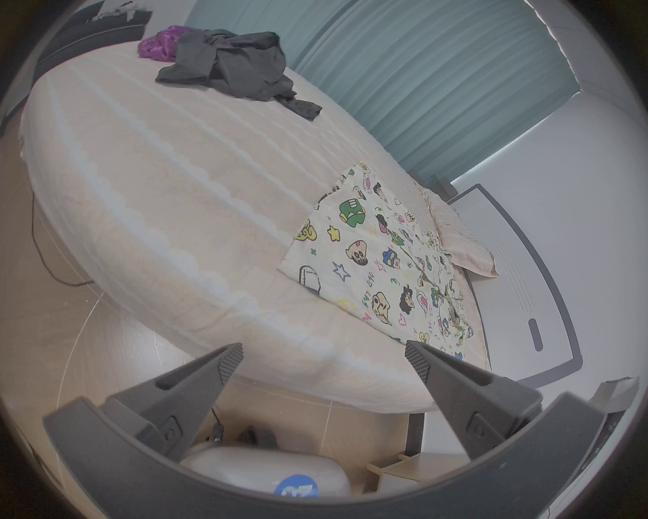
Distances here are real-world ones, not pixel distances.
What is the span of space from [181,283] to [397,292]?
0.915ft

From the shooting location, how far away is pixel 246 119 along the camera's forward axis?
0.776 ft

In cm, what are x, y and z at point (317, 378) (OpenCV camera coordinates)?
(-0.6, 12.8, 16.6)

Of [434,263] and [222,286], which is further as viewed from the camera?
[434,263]

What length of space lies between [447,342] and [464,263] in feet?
2.056

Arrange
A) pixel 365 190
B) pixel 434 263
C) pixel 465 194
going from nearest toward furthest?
pixel 365 190, pixel 434 263, pixel 465 194

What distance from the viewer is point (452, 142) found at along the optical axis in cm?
118.7

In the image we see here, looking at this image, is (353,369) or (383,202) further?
(383,202)

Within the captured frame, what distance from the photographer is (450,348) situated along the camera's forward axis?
309 millimetres

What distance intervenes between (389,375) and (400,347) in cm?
4.2

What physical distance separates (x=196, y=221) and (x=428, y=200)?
1198 millimetres

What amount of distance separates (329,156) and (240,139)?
20.7cm

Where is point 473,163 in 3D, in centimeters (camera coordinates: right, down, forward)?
(149.6, -95.2, 125.6)

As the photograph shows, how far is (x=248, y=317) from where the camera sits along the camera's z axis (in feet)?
0.431

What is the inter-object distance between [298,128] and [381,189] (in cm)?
26.9

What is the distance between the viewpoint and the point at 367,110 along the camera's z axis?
1.173m

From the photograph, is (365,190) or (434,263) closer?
(365,190)

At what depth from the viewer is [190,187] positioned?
13.3 cm

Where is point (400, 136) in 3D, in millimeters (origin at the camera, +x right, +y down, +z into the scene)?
(693, -1102, 1280)

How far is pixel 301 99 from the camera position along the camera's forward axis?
1.609 feet

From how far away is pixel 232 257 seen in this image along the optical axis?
13.6 cm

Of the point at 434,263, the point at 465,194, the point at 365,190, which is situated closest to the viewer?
the point at 365,190

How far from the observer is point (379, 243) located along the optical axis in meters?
0.300
